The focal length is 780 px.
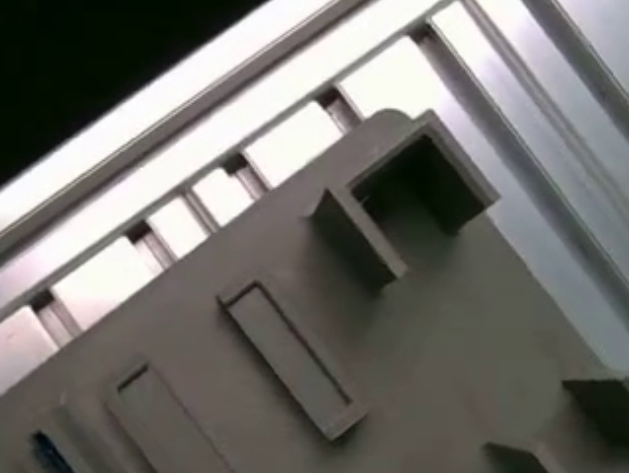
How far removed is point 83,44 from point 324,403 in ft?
2.718

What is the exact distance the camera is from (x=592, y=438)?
0.255 m

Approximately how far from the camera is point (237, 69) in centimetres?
27.1

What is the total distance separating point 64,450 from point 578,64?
216 mm

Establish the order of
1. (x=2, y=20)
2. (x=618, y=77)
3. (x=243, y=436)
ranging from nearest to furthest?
1. (x=243, y=436)
2. (x=618, y=77)
3. (x=2, y=20)

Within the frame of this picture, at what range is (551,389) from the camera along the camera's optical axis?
25.7 cm

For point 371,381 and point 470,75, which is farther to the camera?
point 470,75

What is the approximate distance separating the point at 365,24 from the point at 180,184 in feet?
0.276

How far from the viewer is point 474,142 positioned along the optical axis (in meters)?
0.278

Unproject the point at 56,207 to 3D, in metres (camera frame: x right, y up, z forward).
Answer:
(-0.087, 0.010, 0.259)

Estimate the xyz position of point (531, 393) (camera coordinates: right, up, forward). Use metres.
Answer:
(0.070, -0.051, 0.257)

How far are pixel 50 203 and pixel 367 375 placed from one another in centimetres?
11.9

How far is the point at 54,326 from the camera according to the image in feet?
0.835

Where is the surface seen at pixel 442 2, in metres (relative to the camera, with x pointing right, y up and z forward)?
(0.043, 0.079, 0.286)

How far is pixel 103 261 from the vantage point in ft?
0.840

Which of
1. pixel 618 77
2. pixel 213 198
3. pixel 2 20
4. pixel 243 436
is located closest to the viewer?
pixel 243 436

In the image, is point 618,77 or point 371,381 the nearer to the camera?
point 371,381

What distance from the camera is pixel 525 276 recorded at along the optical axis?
0.264m

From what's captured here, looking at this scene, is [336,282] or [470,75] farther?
[470,75]

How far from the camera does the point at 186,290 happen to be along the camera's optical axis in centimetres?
25.1

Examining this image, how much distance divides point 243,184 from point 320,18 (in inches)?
2.46

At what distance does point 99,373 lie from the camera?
0.799ft

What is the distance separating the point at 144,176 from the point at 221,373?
0.071 m
